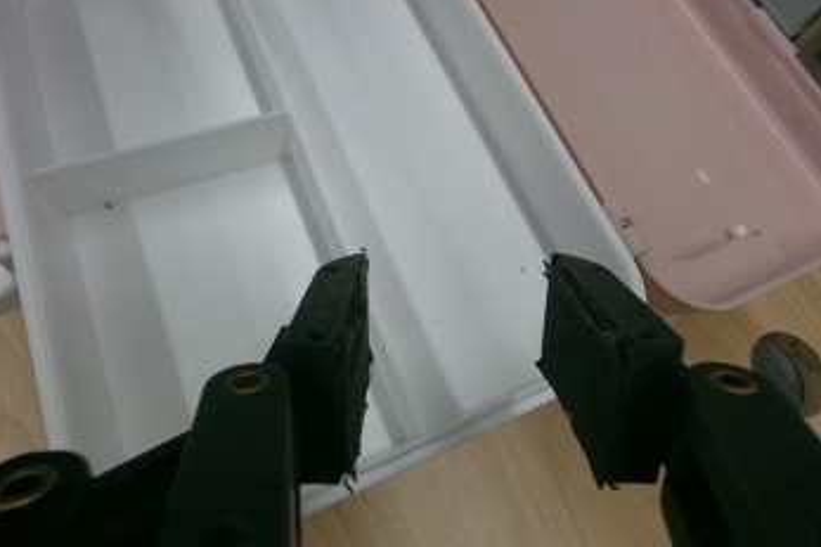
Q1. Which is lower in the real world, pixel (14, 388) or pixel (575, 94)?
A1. Pixel (14, 388) is lower.

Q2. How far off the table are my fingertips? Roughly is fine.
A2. The tips are 16 centimetres up.

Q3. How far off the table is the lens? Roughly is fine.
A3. The camera is at 26 centimetres.

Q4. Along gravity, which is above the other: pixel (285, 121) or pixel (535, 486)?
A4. Pixel (285, 121) is higher.

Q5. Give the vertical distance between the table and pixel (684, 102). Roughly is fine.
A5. It's 9 centimetres up.

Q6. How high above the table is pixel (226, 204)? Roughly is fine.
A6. Its height is 10 centimetres.

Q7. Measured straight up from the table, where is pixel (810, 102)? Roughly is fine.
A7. Its height is 11 centimetres.

